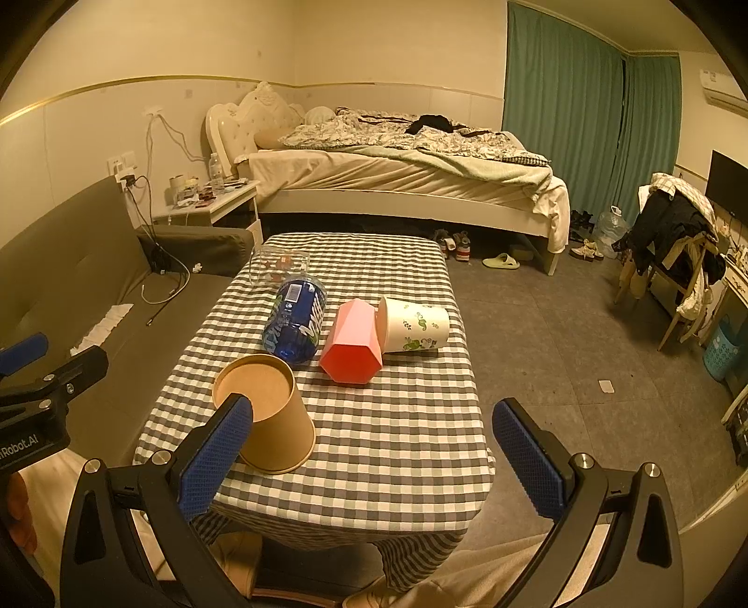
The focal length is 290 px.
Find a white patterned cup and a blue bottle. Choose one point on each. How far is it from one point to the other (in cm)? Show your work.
White patterned cup: at (406, 326), depth ≈ 33.2 cm
Blue bottle: at (292, 332), depth ≈ 31.3 cm
Difference in the image plane ≈ 12.8 cm
Depth difference = 33.2 − 31.3 = 1.9 cm
Straight-line distance = √(difference in the image plane² + depth difference²) = √(12.8² + 1.9²) = 12.9 cm
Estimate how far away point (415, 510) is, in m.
0.214
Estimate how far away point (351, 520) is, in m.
0.206
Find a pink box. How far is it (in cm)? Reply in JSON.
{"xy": [351, 355], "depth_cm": 30.4}
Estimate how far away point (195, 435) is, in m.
0.073
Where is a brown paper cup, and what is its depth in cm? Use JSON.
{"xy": [279, 444], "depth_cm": 21.8}
